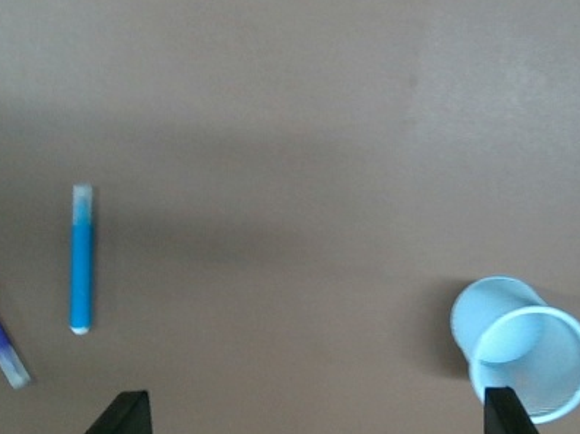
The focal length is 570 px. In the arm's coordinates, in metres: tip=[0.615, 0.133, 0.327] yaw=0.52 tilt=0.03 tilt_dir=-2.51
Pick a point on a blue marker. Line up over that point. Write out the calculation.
Blue marker: at (81, 288)
Where the gripper would land: (352, 215)
Error right in the picture ≈ -0.238 m
Error up in the picture ≈ -0.062 m
Picture right, in the arm's axes = (cos(yaw), sin(yaw)) = (cos(0.52), sin(0.52)) = (0.868, 0.497)
Picture up, in the arm's axes = (-sin(yaw), cos(yaw)) = (-0.497, 0.868)
Move = error right · picture right + error up · picture up = -0.238 · (0.868, 0.497) + (-0.062) · (-0.497, 0.868) = (-0.176, -0.172) m
Goal = tip + move = (0.615, 0.133) + (-0.176, -0.172) = (0.439, -0.039) m
Distance to move = √((-0.176)² + (-0.172)²) = 0.246 m
Lined up to begin with (within 0.02 m)? 0.246 ≥ 0.02, so no
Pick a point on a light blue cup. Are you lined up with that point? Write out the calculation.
Light blue cup: at (522, 344)
Where the gripper would land: (352, 215)
Error right in the picture ≈ 0.150 m
Error up in the picture ≈ -0.117 m
Picture right, in the arm's axes = (cos(yaw), sin(yaw)) = (cos(0.52), sin(0.52)) = (0.868, 0.497)
Picture up, in the arm's axes = (-sin(yaw), cos(yaw)) = (-0.497, 0.868)
Move = error right · picture right + error up · picture up = 0.150 · (0.868, 0.497) + (-0.117) · (-0.497, 0.868) = (0.188, -0.027) m
Goal = tip + move = (0.615, 0.133) + (0.188, -0.027) = (0.803, 0.106) m
Distance to move = √(0.188² + (-0.027)²) = 0.190 m
Lined up (within 0.02 m)? 0.190 ≥ 0.02, so no
